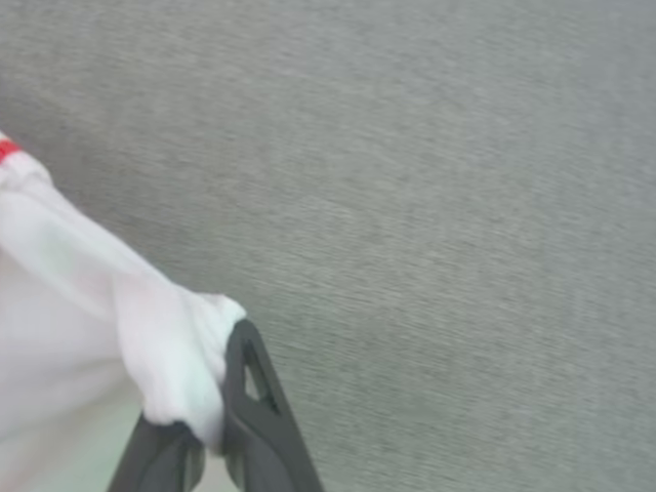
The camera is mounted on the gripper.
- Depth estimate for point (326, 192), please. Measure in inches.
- 7.5 in
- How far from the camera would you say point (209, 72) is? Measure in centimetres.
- 18.6 cm
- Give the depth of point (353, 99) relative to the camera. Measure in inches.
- 8.1 in
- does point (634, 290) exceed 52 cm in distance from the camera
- no
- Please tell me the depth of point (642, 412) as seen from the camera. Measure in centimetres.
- 22.3 cm
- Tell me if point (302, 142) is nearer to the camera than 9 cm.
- no
